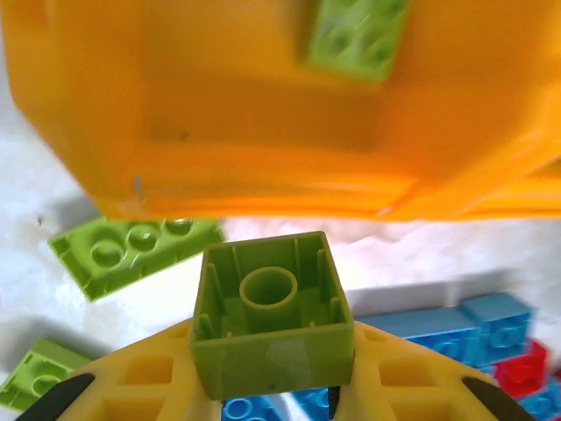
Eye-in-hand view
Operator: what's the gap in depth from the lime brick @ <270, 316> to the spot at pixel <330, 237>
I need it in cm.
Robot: 9.2 centimeters
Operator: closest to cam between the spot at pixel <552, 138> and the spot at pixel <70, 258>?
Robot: The spot at pixel <552, 138>
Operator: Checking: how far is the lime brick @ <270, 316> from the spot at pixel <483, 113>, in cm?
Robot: 8.0 centimeters
